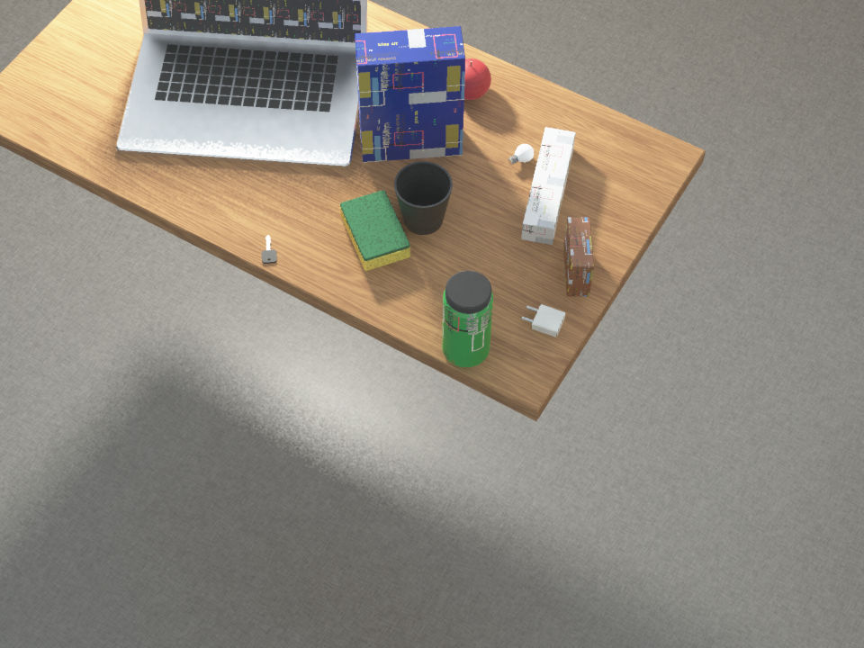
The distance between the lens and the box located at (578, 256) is 2.12 m.
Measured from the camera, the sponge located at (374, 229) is 2.19 m away.
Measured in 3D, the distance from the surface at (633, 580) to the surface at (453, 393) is 0.53 m.
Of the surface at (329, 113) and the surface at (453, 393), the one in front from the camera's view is the surface at (329, 113).
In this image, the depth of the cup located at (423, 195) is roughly 2.24 m.
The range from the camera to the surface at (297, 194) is 2.26 m.
